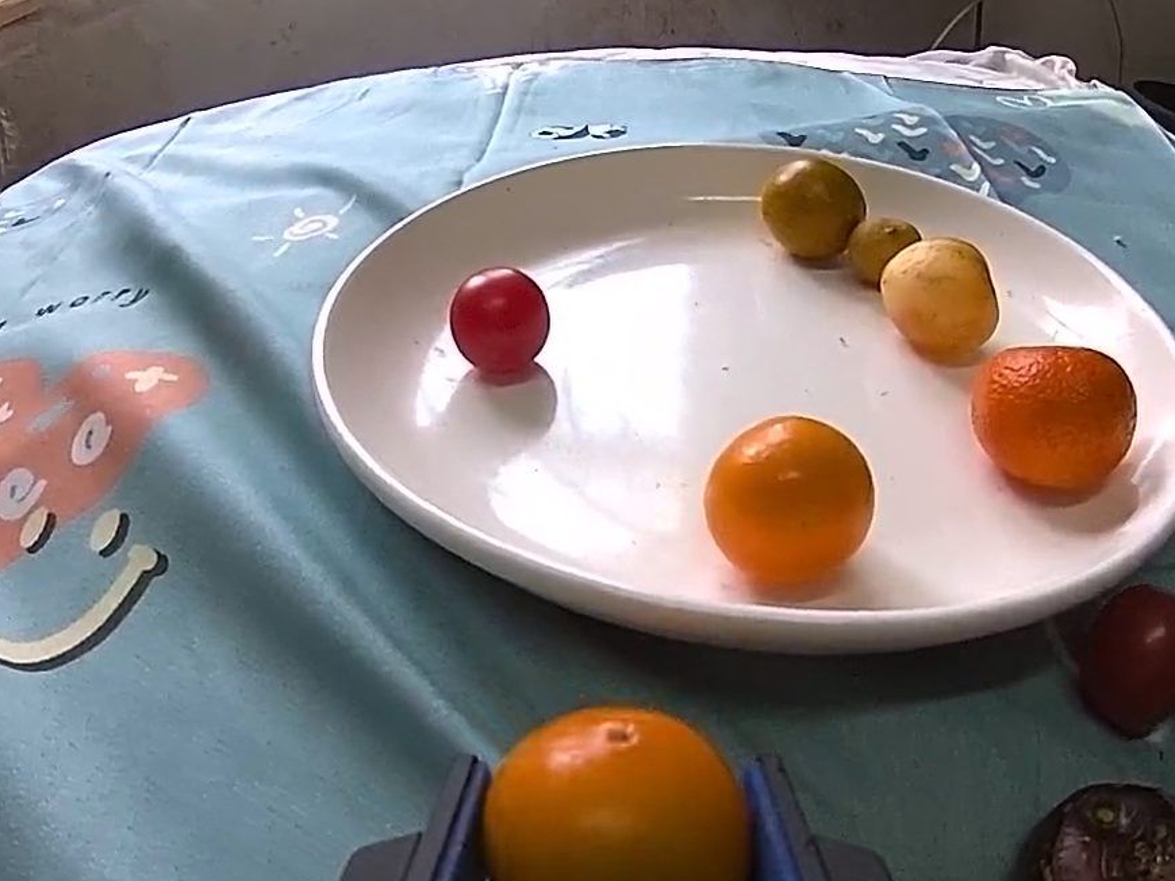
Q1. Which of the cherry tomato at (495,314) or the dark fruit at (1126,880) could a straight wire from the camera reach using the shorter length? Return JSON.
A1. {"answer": "the dark fruit"}

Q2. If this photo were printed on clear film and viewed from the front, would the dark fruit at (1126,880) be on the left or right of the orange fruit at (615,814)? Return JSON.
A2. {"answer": "right"}

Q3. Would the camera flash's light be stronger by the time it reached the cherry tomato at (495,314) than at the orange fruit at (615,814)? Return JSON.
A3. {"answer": "no"}

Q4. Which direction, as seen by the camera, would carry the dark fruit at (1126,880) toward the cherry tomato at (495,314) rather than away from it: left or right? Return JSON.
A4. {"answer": "left"}

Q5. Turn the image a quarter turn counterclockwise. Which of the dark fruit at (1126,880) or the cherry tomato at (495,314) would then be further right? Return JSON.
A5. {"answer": "the dark fruit"}

